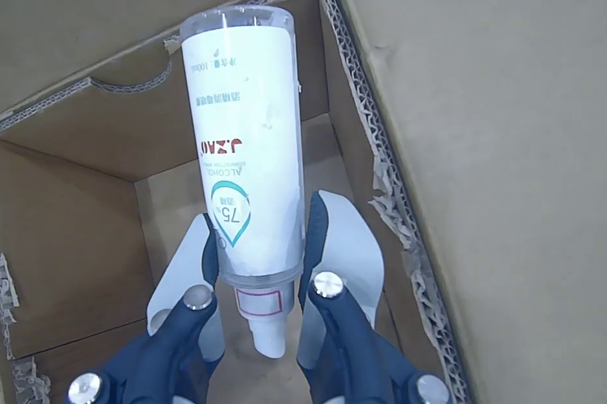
| lens-to-white labelled bottle distance | 94 mm |
| the white labelled bottle est. width | 33 mm |
